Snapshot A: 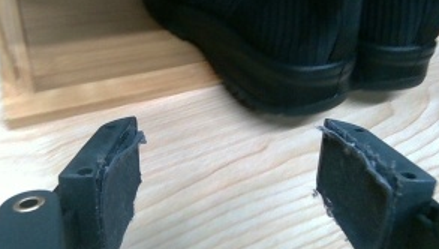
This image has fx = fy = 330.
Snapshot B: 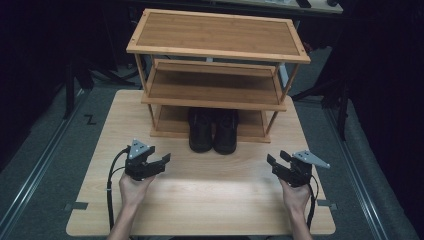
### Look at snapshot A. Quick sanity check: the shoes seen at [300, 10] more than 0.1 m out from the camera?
yep

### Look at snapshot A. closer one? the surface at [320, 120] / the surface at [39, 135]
the surface at [39, 135]

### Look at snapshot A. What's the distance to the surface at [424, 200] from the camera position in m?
approximately 0.074 m

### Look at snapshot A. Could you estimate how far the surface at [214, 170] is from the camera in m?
approximately 0.217 m

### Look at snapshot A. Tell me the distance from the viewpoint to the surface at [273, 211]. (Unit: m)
approximately 0.206 m

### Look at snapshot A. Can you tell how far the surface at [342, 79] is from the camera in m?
approximately 0.219 m

